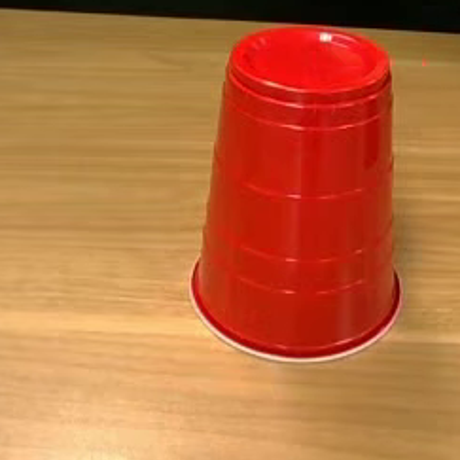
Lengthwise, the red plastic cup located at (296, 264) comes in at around 13.3 cm.
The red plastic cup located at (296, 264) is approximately 7.1 cm in width.
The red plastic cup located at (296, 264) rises 11.2 cm from the table.
